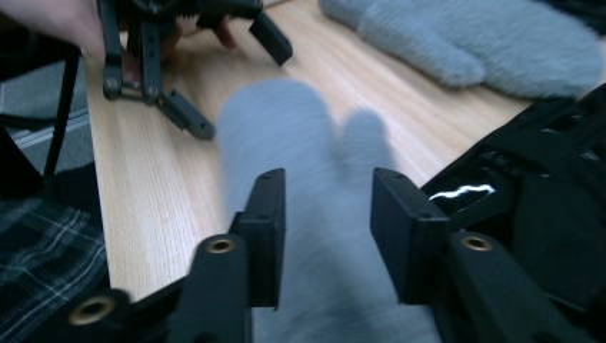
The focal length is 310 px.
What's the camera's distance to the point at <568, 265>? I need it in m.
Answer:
0.145
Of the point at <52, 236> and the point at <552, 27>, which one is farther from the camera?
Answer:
point at <52, 236>
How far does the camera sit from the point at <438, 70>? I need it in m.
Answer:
0.224
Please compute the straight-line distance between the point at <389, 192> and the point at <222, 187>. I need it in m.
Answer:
0.136
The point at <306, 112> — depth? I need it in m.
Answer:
0.186
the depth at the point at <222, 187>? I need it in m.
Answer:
0.200
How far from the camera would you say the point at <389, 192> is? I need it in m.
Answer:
0.087
